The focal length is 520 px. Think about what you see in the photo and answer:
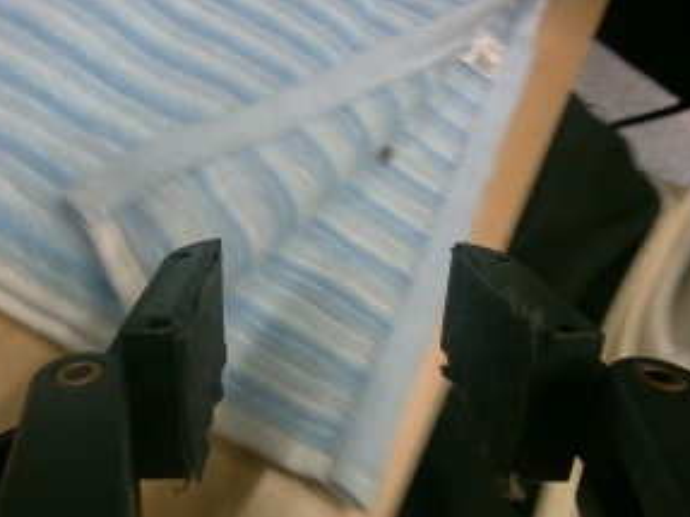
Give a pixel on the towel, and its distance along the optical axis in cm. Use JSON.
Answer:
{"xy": [140, 111], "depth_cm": 16.3}

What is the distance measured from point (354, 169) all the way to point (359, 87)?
0.124 ft

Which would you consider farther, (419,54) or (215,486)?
(419,54)

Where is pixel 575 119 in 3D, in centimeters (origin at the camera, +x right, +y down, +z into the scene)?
(11.2, -6.8, 26.9)

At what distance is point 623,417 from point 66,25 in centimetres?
18.7

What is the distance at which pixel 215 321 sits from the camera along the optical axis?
0.300 ft

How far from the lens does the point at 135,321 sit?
0.240ft

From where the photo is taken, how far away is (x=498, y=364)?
0.281 feet

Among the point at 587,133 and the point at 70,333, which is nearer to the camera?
the point at 70,333

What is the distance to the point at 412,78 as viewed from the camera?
21.8cm

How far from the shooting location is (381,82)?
20.9 centimetres

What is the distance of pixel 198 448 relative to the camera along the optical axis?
7.9cm

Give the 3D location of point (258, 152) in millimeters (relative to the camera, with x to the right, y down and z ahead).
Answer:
(-29, -35, 173)

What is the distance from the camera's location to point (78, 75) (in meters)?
0.159

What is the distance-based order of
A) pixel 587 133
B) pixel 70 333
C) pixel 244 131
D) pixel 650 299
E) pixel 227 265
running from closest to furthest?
pixel 70 333 < pixel 227 265 < pixel 244 131 < pixel 650 299 < pixel 587 133

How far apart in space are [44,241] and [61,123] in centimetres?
3.9

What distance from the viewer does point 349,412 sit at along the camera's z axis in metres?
0.148

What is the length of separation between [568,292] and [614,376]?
0.156 metres
